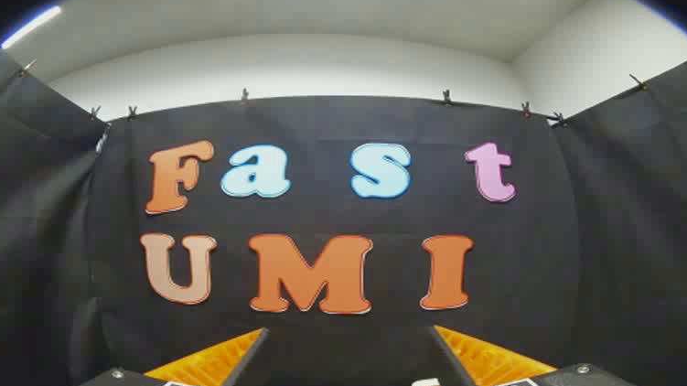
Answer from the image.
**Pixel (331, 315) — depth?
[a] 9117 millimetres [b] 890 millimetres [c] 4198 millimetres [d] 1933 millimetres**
b

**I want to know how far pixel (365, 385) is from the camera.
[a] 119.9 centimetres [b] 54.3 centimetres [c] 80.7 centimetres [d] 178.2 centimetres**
c

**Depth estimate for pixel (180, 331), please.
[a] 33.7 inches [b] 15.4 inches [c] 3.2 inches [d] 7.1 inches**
a

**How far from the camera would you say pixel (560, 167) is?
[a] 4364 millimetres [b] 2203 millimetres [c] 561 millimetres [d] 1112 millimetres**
d

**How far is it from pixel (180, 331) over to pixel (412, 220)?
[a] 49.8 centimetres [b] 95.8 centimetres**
b

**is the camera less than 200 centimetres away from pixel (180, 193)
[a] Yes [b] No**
a

